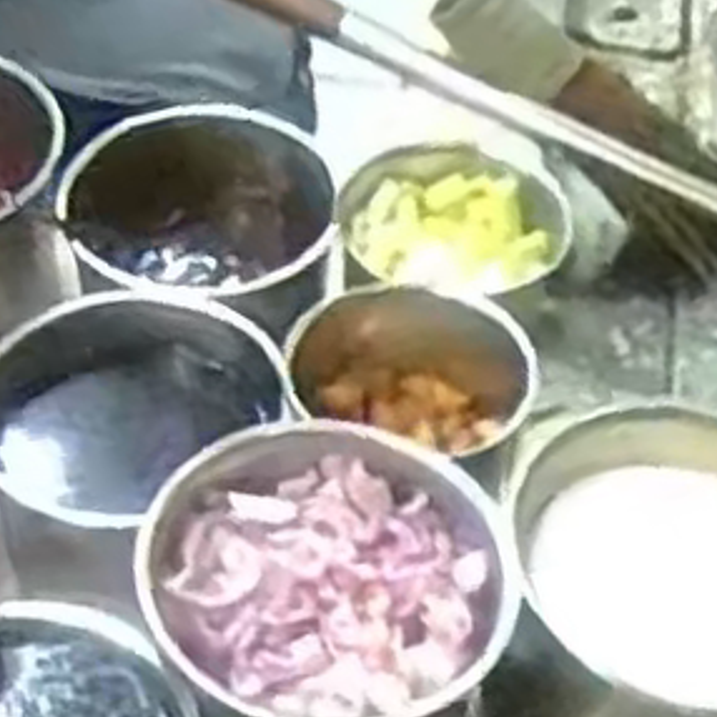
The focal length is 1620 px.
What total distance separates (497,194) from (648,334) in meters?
0.165

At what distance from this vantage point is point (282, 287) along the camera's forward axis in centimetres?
89.3

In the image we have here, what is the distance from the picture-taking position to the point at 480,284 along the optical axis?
899mm

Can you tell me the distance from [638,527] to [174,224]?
0.354m

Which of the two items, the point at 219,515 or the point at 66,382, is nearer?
the point at 219,515

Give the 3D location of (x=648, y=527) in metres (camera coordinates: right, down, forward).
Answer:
(0.138, 0.082, 0.787)

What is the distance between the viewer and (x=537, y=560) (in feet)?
2.499

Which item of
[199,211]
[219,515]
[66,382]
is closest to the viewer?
[219,515]

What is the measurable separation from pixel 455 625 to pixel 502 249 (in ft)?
0.993

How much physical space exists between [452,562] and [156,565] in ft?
0.431

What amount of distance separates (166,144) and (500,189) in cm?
19.9

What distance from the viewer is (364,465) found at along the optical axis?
748 mm

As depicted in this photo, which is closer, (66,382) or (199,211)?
(66,382)

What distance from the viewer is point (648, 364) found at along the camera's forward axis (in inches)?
40.47

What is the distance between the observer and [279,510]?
745 mm

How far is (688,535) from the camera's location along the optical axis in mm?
783

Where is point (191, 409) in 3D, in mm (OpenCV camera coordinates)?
(-91, 28, 873)

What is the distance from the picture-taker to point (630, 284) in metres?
1.080

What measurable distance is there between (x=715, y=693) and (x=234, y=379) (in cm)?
29.8

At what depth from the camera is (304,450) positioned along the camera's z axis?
747 mm

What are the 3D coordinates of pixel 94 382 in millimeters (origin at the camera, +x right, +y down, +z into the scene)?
(-145, 13, 878)

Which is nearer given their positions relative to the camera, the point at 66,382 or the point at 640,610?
the point at 640,610

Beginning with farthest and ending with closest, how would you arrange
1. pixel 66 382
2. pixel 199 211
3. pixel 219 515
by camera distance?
pixel 199 211 → pixel 66 382 → pixel 219 515
